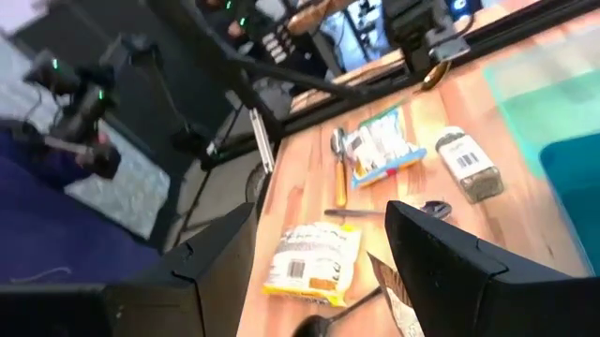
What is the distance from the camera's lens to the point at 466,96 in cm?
51.8

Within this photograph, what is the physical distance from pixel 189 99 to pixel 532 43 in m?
3.278

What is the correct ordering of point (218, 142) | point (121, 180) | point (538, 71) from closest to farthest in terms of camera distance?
point (538, 71) → point (218, 142) → point (121, 180)

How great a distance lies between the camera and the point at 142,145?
2.793m

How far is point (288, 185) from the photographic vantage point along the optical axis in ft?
2.055

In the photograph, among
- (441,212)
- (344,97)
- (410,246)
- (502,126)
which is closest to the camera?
(410,246)

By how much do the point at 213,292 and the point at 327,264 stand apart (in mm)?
346

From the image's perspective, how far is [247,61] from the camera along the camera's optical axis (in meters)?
0.645

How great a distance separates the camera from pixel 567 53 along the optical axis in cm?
45.9

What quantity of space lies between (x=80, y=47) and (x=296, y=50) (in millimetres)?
1982

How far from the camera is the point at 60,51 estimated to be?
241.8 centimetres

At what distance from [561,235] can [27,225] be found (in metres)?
0.804

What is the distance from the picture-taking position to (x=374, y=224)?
1.455ft

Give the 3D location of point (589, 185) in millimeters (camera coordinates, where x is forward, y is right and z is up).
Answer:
(321, 308, -20)

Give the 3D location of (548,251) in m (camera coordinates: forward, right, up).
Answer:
(0.303, 0.251, -0.084)

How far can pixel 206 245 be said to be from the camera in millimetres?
73

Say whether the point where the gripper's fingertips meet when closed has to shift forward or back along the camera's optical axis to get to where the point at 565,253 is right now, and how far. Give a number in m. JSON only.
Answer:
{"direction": "forward", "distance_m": 0.185}

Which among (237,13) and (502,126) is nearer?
(502,126)

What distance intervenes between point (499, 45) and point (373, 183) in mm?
353

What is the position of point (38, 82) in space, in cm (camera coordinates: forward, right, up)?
(57.5, -49.5, 16.1)

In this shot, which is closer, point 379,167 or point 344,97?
point 379,167

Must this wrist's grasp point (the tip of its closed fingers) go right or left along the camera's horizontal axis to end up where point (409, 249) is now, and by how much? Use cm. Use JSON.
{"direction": "right", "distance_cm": 2.5}

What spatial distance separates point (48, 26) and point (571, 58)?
3.226 metres

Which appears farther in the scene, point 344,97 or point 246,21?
point 246,21

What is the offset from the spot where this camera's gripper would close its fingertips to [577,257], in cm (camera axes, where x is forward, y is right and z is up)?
(17.8, 25.4, -6.8)

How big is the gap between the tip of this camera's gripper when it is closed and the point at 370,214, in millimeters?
366

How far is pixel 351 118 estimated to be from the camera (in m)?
0.668
